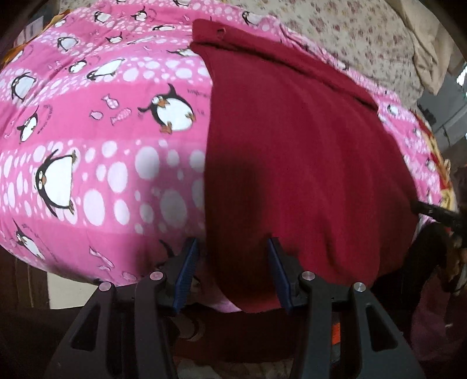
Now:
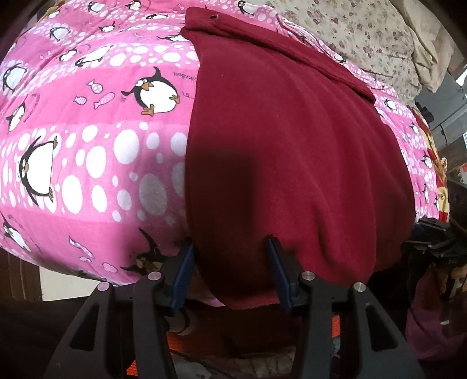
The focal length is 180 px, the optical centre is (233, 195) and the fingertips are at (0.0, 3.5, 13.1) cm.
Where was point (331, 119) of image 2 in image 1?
[335, 129]
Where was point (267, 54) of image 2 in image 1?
[273, 67]
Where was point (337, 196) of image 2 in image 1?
[340, 201]
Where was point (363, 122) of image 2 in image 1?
[366, 131]
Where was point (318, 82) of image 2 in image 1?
[322, 94]
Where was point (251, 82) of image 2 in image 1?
[260, 97]
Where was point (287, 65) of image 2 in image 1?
[292, 77]
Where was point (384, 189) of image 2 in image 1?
[387, 195]
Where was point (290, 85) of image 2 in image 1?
[296, 98]
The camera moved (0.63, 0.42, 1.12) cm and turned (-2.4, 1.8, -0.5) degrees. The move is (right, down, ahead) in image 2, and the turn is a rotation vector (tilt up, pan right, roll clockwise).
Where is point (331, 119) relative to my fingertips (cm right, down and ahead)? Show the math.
In image 1: (335, 129)
Lens distortion: too large to triangulate
Depth ≈ 16.6 cm
Right of the camera ≈ 10.9 cm
Down from the camera ≈ -8.5 cm
Offset = (right, down, depth) − fingertips = (10.9, -8.5, 16.6) − (0.0, 3.5, 13.1) = (10.9, -12.0, 3.5) cm
Between the fingers? no
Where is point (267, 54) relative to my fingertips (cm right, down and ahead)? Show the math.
In image 1: (273, 67)
Lens distortion: too large to triangulate
Depth ≈ 17.9 cm
Right of the camera ≈ 4.5 cm
Down from the camera ≈ -18.6 cm
Offset = (right, down, depth) − fingertips = (4.5, -18.6, 17.9) − (0.0, 3.5, 13.1) = (4.5, -22.1, 4.8) cm
Between the fingers? no
